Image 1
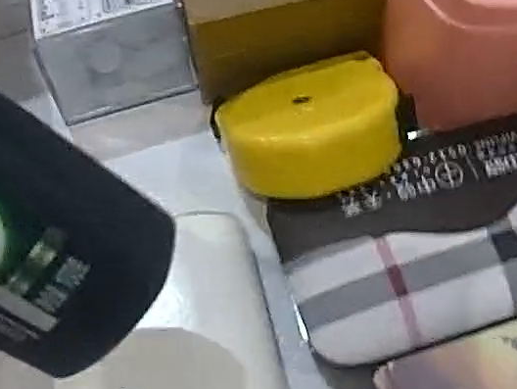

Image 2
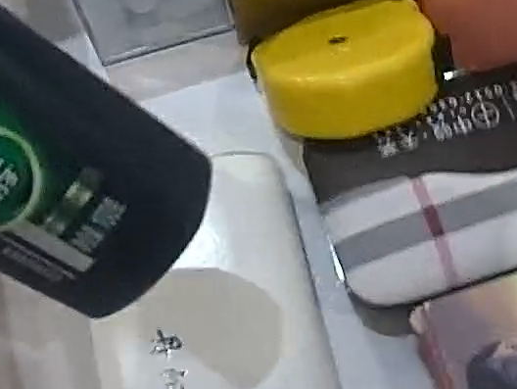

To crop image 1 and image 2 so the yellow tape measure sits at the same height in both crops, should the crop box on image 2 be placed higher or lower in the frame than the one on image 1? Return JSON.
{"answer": "higher"}
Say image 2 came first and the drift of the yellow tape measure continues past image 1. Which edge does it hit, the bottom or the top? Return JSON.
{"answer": "the bottom"}
